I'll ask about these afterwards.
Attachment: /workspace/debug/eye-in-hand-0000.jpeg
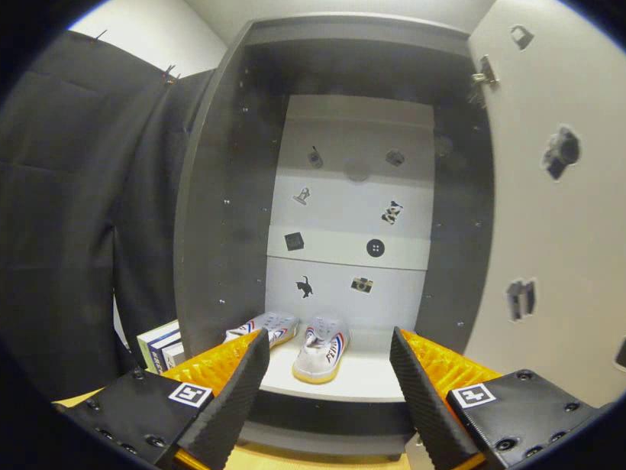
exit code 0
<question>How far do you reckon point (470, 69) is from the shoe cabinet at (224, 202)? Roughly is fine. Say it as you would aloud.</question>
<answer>forty-three centimetres</answer>
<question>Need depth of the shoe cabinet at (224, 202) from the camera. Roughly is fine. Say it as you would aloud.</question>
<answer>thirty-two centimetres</answer>
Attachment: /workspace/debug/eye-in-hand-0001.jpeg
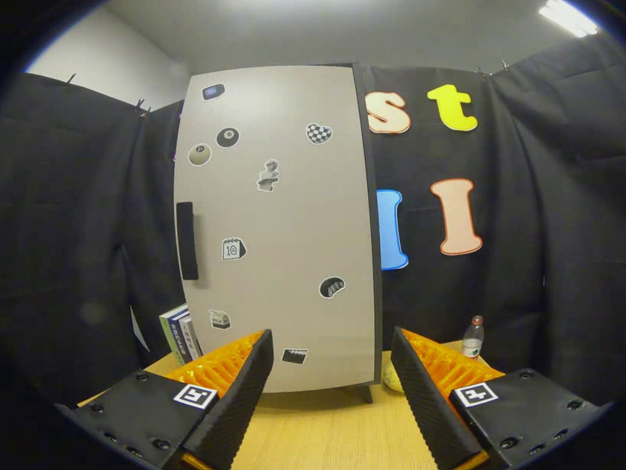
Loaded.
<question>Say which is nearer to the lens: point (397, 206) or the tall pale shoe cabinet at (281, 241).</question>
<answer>the tall pale shoe cabinet at (281, 241)</answer>
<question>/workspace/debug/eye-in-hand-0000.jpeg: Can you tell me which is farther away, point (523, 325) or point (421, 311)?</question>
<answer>point (421, 311)</answer>
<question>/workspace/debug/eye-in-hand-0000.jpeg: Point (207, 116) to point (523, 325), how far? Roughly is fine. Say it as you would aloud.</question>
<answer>forty centimetres</answer>
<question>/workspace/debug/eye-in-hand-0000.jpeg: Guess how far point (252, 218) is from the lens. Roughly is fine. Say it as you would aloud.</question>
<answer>forty-four centimetres</answer>
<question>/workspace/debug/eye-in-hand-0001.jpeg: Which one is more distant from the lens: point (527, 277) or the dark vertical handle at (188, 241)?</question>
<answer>point (527, 277)</answer>
